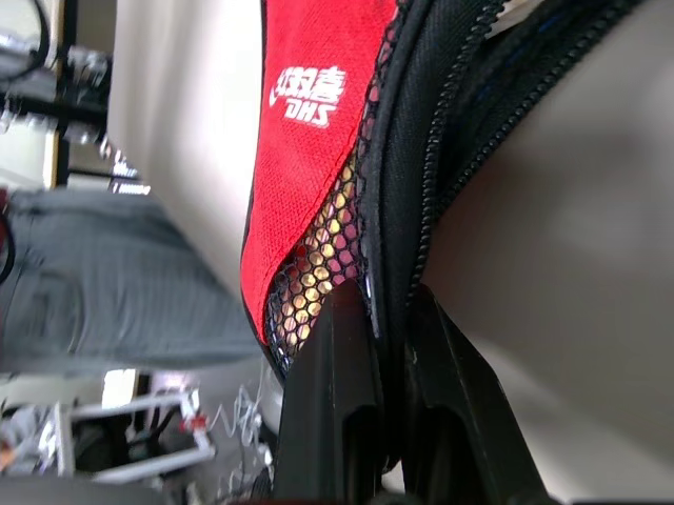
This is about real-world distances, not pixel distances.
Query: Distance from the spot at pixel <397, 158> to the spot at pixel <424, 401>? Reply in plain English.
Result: That's roughly 0.039m.
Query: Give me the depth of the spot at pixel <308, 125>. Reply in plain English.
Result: About 0.118m from the camera.
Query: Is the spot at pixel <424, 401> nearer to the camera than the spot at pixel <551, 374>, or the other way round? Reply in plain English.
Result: The spot at pixel <424, 401>, it seems.
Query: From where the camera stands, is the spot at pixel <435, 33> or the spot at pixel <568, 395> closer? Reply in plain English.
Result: That would be the spot at pixel <435, 33>.
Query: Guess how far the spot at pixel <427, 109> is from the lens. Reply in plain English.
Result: It's roughly 0.068m from the lens.
